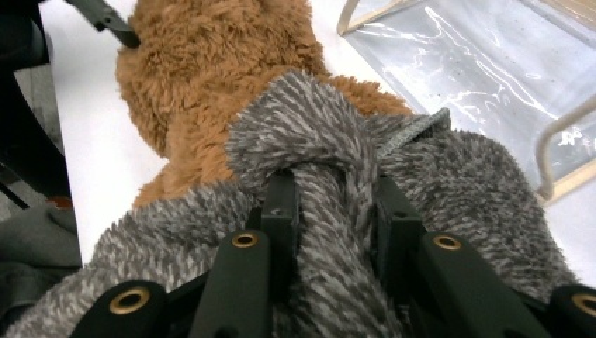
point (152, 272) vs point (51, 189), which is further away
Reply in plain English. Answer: Point (51, 189) is more distant.
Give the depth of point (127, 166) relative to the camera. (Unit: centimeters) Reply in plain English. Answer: Roughly 26.9 centimetres.
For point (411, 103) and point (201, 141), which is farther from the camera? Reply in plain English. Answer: I think point (411, 103).
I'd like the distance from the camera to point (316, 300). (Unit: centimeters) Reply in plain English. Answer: That's 6.9 centimetres.
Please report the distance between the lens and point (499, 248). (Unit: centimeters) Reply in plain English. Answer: Roughly 9.3 centimetres from the viewpoint.
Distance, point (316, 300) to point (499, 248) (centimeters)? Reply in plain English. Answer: I'd say 6.3 centimetres.
